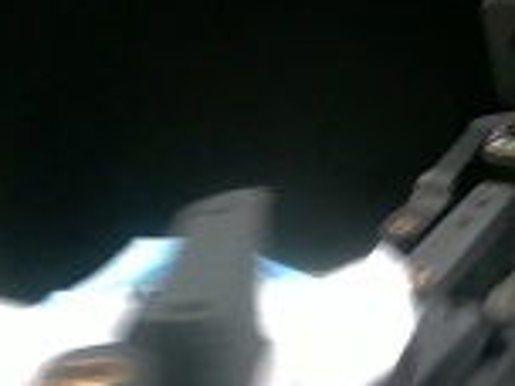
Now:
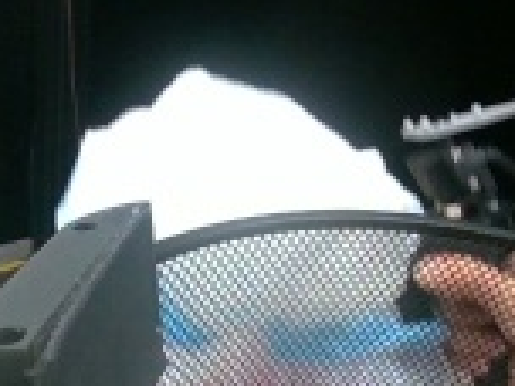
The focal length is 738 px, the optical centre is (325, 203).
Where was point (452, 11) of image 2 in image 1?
[288, 66]
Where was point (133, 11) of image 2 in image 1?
out of view
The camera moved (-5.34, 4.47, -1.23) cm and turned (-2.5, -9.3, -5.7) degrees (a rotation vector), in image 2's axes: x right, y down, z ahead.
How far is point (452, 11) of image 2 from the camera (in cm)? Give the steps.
Same point in image 1: (288, 66)
Lens distortion: small
With the camera's turn undone = (288, 66) rotated by (2.5, 9.3, 5.7) degrees = (424, 34)
Shift in x = 424 - 452 = -28 px
Pixels from centre = 424 - 325 = 99 px
Depth = (focal length * move right - pixels from centre * move ahead) / shift = (738 * (-5.34) - 99 * (-1.23)) / (-28) = (-3940.92 - (-121.77)) / (-28) = -3819.15 / (-28) = 136.4 cm
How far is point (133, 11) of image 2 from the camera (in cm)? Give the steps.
Same point in image 1: out of view, so can't triangulate
Depth by eye: about 172.0 cm
